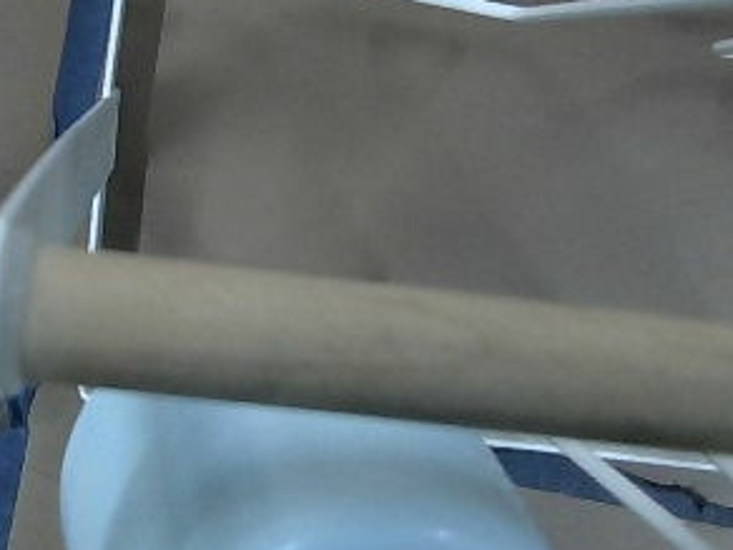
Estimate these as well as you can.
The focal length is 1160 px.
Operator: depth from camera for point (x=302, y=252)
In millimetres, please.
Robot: 283 millimetres
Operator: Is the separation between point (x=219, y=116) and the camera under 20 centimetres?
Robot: no
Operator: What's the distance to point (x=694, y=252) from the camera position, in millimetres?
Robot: 296 millimetres
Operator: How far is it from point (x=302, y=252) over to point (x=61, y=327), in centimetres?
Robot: 18.1 centimetres
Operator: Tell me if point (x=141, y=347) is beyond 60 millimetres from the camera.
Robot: yes
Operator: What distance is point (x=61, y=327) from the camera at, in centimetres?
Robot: 10.3 centimetres
